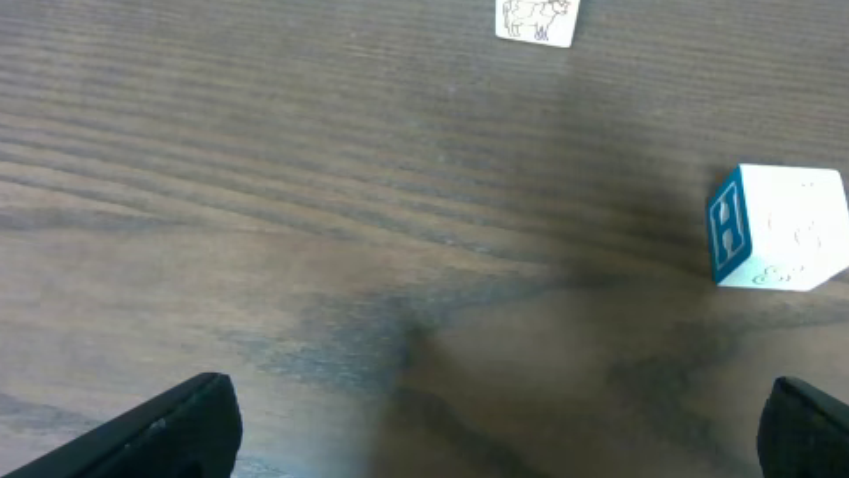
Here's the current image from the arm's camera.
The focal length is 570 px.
### Is pulling the cow drawing to the left in the photo a way to move it away from the cube seen at <777, 211>?
A: yes B: no
A

### If the photo were rotated 90 degrees clockwise, would the cube seen at <777, 211> appear above or below the cow drawing?
A: below B: above
A

### Reading the photo row by row from the top, which of the cow drawing or the cube seen at <777, 211> would you reach first?
A: the cow drawing B: the cube
A

